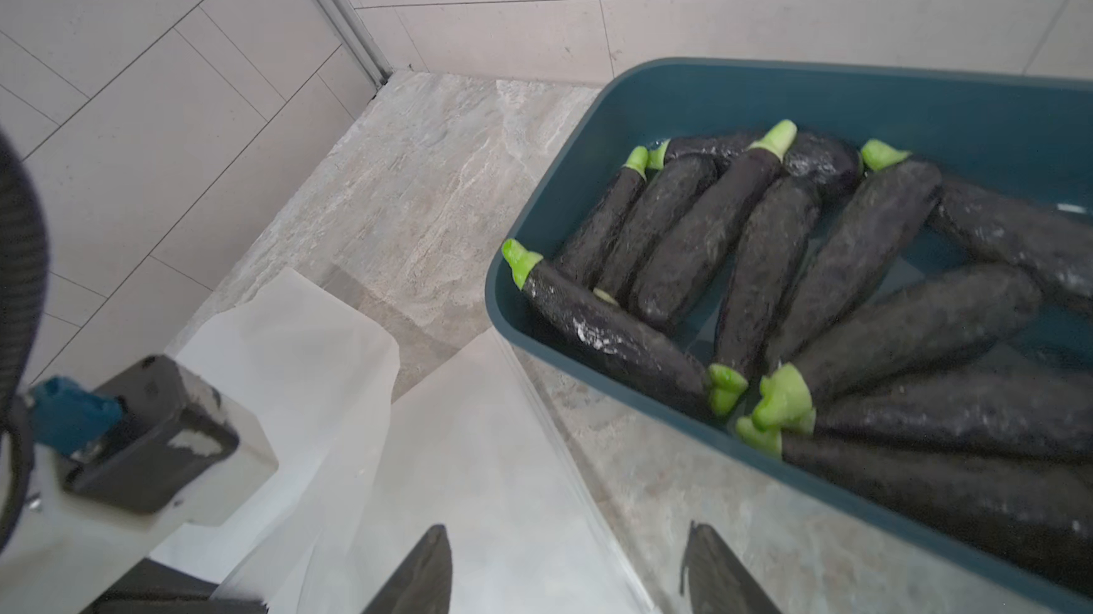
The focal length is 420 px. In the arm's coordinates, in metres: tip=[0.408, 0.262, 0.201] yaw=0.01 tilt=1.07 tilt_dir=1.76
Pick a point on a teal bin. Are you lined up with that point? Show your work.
Teal bin: pixel (1056, 142)
Going straight down, the gripper lands at: (666, 578)
Offset right in the image ≈ 0.248 m
Offset up in the image ≈ 0.197 m
Image right, in the arm's axes = (cos(yaw), sin(yaw)) = (cos(0.01), sin(0.01)) = (1.000, 0.010)
Image up, in the arm's axes = (-sin(yaw), cos(yaw)) = (-0.010, 1.000)
Move = offset right × image right + offset up × image up = 0.248 × (1.000, 0.010) + 0.197 × (-0.010, 1.000) = (0.246, 0.199) m
Target = tip + move = (0.408, 0.262) + (0.246, 0.199) = (0.654, 0.461) m
Distance to move = √(0.246² + 0.199²) = 0.316 m
Lined up (within 0.02 m)? 0.316 ≥ 0.02, so no
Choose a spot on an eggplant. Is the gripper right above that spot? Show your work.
Eggplant: pixel (771, 246)
Going straight down, the gripper lands at: (666, 578)
Offset right in the image ≈ 0.091 m
Offset up in the image ≈ 0.165 m
Image right, in the arm's axes = (cos(yaw), sin(yaw)) = (cos(0.01), sin(0.01)) = (1.000, 0.010)
Image up, in the arm's axes = (-sin(yaw), cos(yaw)) = (-0.010, 1.000)
Move = offset right × image right + offset up × image up = 0.091 × (1.000, 0.010) + 0.165 × (-0.010, 1.000) = (0.089, 0.166) m
Target = tip + move = (0.408, 0.262) + (0.089, 0.166) = (0.497, 0.428) m
Distance to move = √(0.089² + 0.166²) = 0.188 m
Lined up (within 0.02 m)? 0.188 ≥ 0.02, so no
